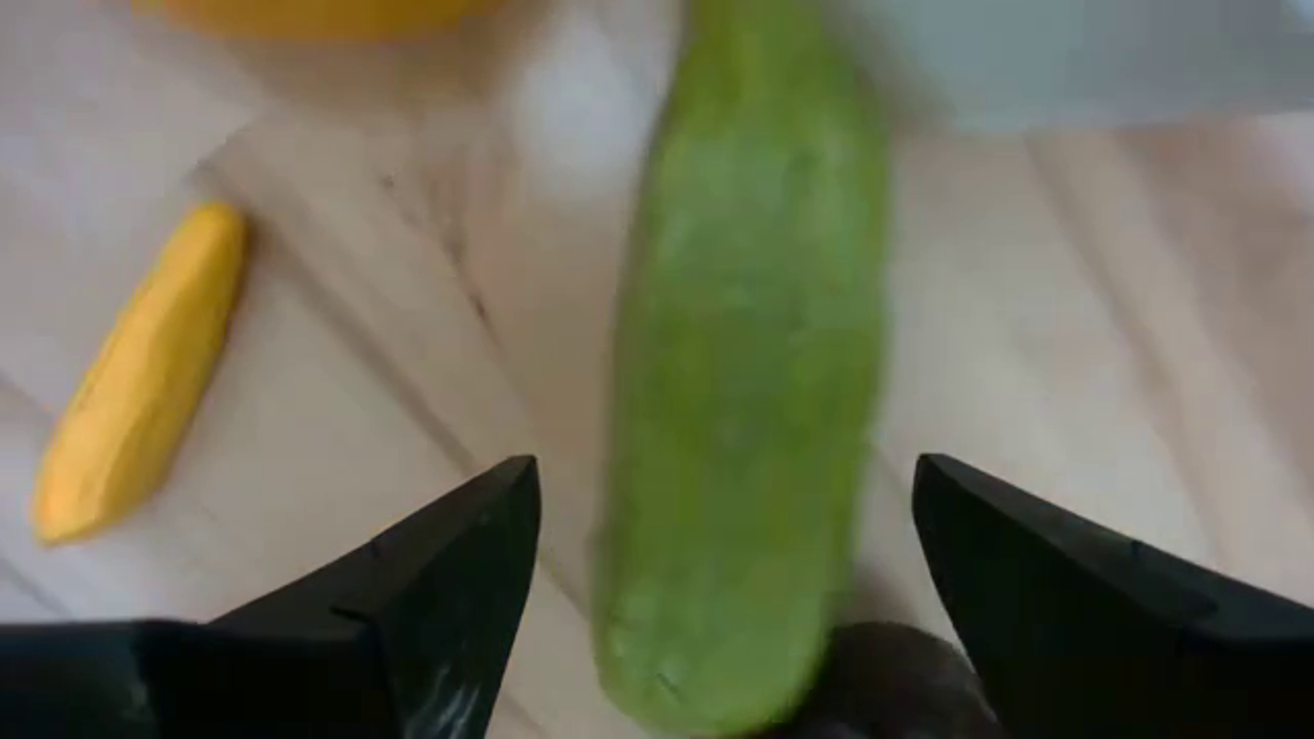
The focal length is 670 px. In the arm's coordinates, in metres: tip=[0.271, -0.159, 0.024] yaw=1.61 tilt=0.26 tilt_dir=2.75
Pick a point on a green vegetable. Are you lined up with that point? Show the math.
Green vegetable: at (750, 352)
Where the gripper would land: (730, 488)
Offset right in the image: about 0.001 m
Offset up in the image: about 0.024 m
Image right, in the arm's axes = (cos(yaw), sin(yaw)) = (cos(1.61), sin(1.61)) = (-0.039, 0.999)
Image up, in the arm's axes = (-sin(yaw), cos(yaw)) = (-0.999, -0.039)
Move = offset right * image right + offset up * image up = 0.001 * (-0.039, 0.999) + 0.024 * (-0.999, -0.039) = (-0.024, 0.000) m
Target = tip + move = (0.271, -0.159) + (-0.024, 0.000) = (0.247, -0.159) m
Distance to move = sqrt((-0.024)^2 + 0.000^2) = 0.024 m
Lined up (within 0.02 m)? 0.024 >= 0.02, so no
